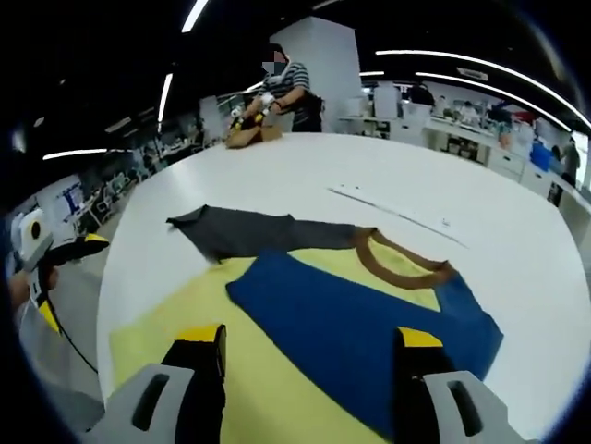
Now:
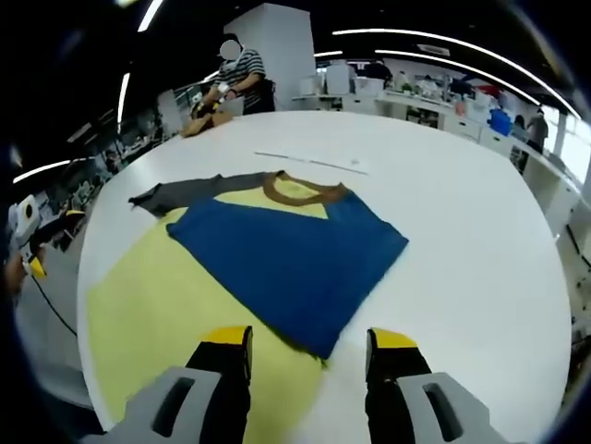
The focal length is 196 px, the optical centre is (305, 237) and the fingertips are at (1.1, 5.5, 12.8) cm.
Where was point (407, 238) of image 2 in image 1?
[502, 332]
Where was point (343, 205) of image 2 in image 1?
[450, 292]
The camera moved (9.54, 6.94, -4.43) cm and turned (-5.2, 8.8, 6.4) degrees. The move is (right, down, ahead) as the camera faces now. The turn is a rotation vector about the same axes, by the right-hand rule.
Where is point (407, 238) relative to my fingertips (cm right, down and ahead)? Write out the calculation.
Match in image 1: (502, 332)
Lens distortion: too large to triangulate
Depth ~ 20.1 cm
Right of the camera ~ 11.6 cm
Down from the camera ~ 0.0 cm
Offset = (right, down, depth) - fingertips = (11.6, 0.0, 20.1) - (1.1, 5.5, 12.8) = (10.5, -5.5, 7.3) cm
Would closing now pinch that exact spot? no
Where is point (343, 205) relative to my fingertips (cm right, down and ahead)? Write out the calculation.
Match in image 1: (450, 292)
Lens distortion: too large to triangulate
Depth ~ 24.6 cm
Right of the camera ~ 4.9 cm
Down from the camera ~ -4.1 cm
Offset = (right, down, depth) - fingertips = (4.9, -4.1, 24.6) - (1.1, 5.5, 12.8) = (3.8, -9.6, 11.8) cm
Would closing now pinch that exact spot? no
